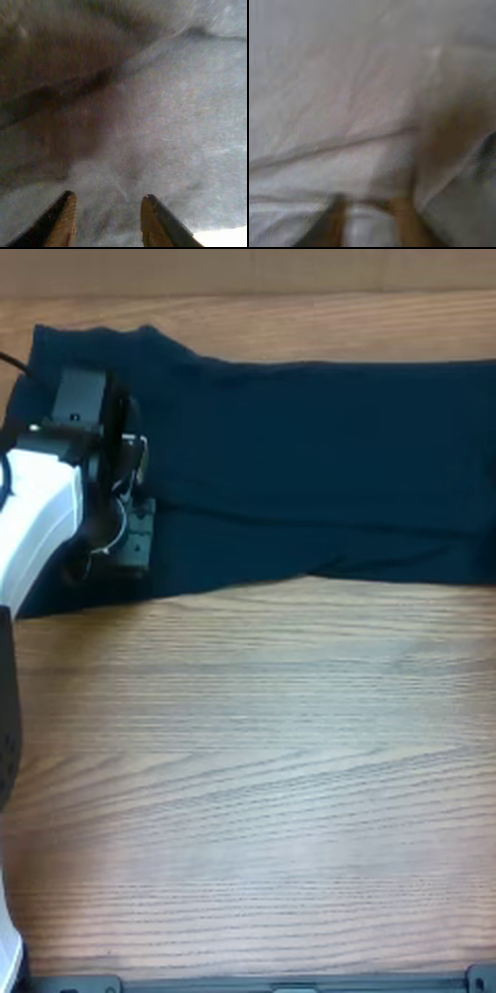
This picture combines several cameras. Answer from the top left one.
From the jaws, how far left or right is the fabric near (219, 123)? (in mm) Close to 55 mm right.
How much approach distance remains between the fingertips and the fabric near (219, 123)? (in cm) Roughly 2.7 cm ahead of the tips.
